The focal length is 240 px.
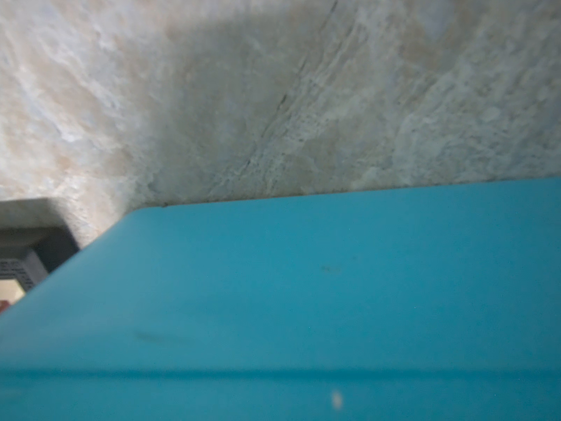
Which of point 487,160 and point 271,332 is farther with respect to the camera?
point 487,160

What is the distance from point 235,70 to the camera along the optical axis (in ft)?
0.21

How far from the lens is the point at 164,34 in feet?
0.20

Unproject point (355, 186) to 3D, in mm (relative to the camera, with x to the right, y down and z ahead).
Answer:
(24, -7, 75)

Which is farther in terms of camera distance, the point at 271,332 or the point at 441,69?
the point at 441,69

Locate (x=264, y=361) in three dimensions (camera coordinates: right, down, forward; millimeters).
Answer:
(-2, 21, 36)

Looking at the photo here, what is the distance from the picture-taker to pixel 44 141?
79 millimetres

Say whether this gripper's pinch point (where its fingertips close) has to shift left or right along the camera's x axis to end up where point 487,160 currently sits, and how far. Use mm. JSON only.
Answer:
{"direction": "right", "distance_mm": 60}

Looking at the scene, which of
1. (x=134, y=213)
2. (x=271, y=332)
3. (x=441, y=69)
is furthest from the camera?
(x=134, y=213)

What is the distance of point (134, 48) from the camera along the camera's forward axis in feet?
0.21

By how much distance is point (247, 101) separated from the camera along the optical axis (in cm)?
6.8

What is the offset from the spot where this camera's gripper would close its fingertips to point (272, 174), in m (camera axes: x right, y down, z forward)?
(-0.003, -0.060, -0.019)

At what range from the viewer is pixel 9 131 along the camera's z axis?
0.08 metres

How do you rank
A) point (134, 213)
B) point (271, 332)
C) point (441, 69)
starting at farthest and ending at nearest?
1. point (134, 213)
2. point (441, 69)
3. point (271, 332)

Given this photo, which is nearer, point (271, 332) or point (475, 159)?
point (271, 332)

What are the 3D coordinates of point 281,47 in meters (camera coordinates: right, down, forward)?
(0.000, -0.040, 0.061)

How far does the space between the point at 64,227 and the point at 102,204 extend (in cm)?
2.1

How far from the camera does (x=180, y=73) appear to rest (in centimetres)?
6.6

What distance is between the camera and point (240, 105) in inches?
2.68

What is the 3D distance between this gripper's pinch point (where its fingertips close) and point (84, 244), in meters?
0.09

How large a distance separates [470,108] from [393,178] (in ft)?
0.08

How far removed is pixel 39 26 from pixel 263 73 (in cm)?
6.2

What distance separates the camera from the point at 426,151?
0.07 meters

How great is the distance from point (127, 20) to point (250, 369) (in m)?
0.08

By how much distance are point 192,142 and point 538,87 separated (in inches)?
3.72

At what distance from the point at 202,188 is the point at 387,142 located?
6.0 centimetres
